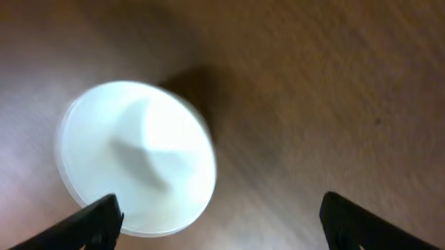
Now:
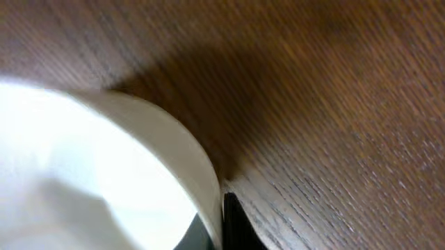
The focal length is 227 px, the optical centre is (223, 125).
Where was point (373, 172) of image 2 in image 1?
[302, 146]
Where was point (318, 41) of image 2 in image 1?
[273, 81]
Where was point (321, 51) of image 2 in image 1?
[274, 85]
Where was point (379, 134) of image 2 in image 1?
[304, 126]
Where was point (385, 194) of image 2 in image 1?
[309, 157]
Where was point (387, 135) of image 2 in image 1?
[308, 126]
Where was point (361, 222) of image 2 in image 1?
[299, 173]
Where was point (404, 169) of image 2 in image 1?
[317, 144]
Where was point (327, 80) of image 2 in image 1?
[278, 99]
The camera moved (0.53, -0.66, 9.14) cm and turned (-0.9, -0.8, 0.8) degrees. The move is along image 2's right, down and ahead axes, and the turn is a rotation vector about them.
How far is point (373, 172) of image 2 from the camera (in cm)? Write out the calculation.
Match in image 1: (302, 146)
Lens distortion: small
Corrected for the turn = (302, 146) rotated by (0.9, 0.8, -0.8) degrees = (306, 141)
Parallax in x = 306 - 373 = -67 px
Pixels from centre = 306 - 223 = 83 px
Depth = (focal length × move right - pixels from centre × move ahead) / parallax = (227 × 0.53 - 83 × 9.14) / (-67) = (120.31 - 758.62) / (-67) = -638.31 / (-67) = 9.5 cm
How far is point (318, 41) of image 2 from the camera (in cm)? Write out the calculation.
Match in image 1: (273, 81)
Lens distortion: small
Corrected for the turn = (273, 81) rotated by (0.9, 0.8, -0.8) degrees = (276, 76)
Parallax in x = 276 - 318 = -42 px
Pixels from centre = 276 - 223 = 53 px
Depth = (focal length × move right - pixels from centre × move ahead) / parallax = (227 × 0.53 - 53 × 9.14) / (-42) = (120.31 - 484.42) / (-42) = -364.11 / (-42) = 8.7 cm
